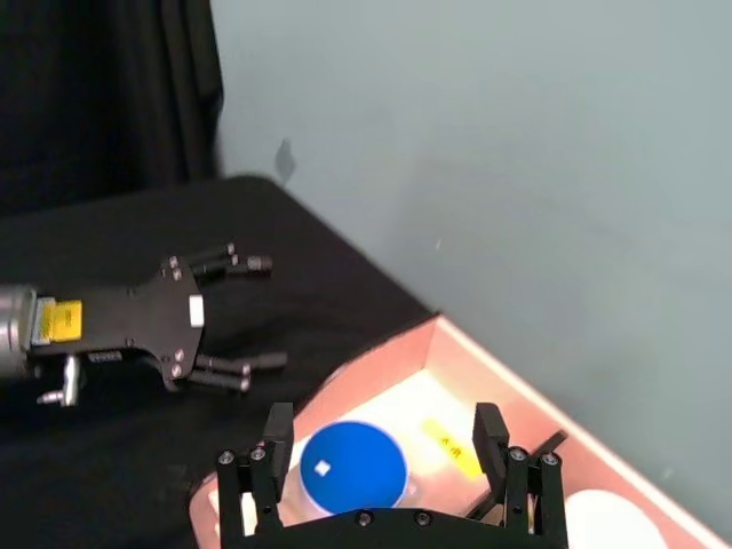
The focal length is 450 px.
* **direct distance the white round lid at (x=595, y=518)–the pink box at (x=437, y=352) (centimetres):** 17
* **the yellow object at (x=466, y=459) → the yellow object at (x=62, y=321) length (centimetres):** 26
